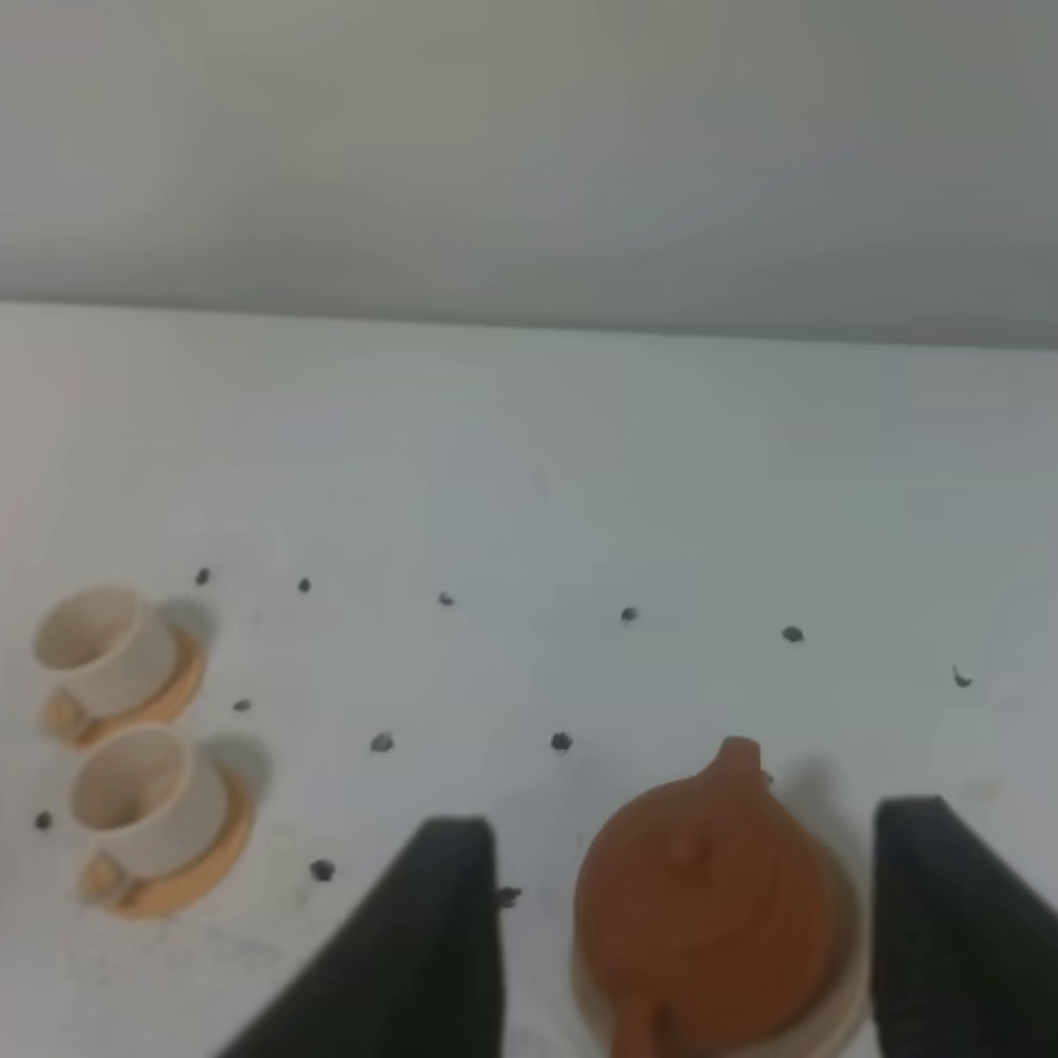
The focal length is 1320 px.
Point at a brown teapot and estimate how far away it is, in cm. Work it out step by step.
Location: (706, 893)
Edges: (578, 944), (825, 862)
Apparent span = sqrt((825 - 578)^2 + (944 - 862)^2) = 260 px
Physical span: about 8.9 cm
Depth = focal length * physical span / apparent span = 1320 * 8.9 / 260 = 45.2 cm
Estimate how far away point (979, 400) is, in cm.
65.8
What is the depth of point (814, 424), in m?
0.672
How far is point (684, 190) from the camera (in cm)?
71.0
